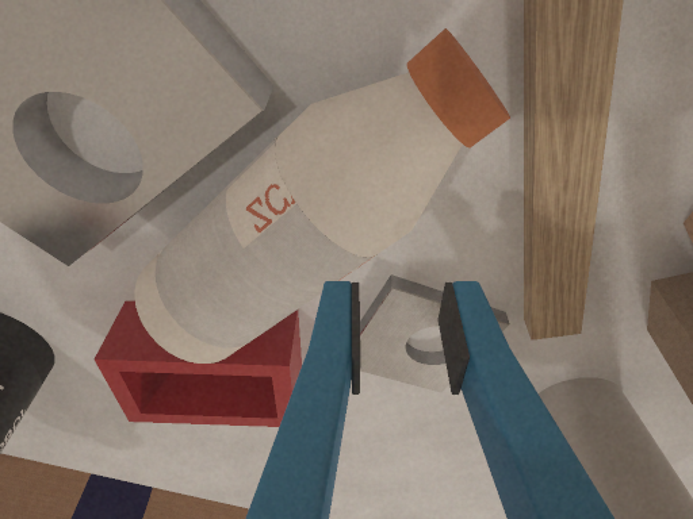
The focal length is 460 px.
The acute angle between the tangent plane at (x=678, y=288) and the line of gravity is 0°.
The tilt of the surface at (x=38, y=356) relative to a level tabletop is 90°.
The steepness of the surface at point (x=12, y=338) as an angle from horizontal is 90°.
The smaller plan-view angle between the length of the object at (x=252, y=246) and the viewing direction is 44°.
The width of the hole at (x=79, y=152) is 4 centimeters.
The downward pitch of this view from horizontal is 49°.
